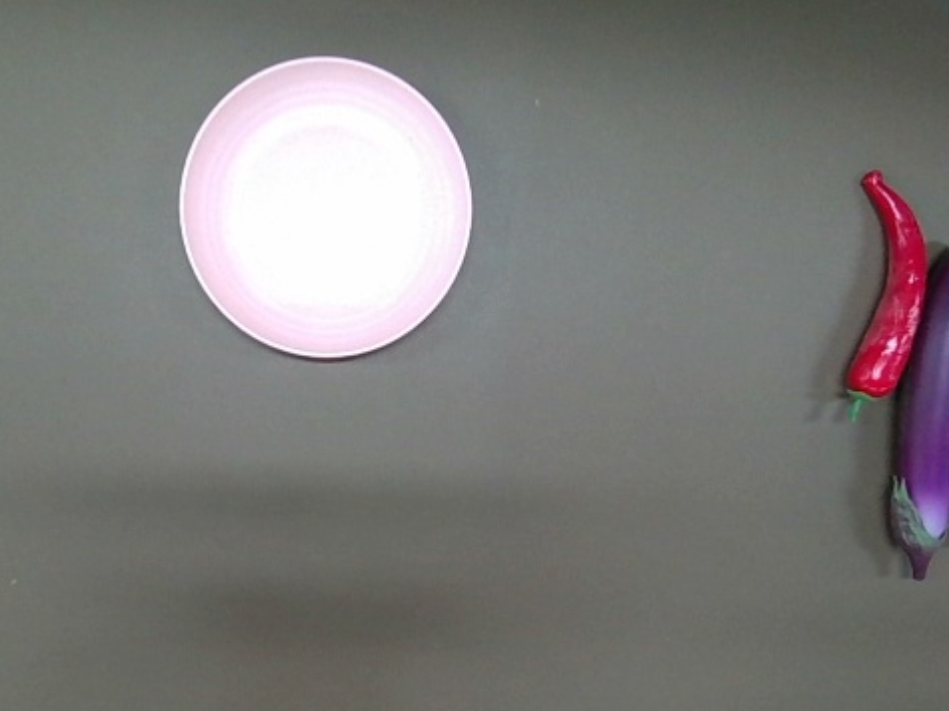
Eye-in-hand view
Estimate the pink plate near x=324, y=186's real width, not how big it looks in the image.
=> 0.20 meters.
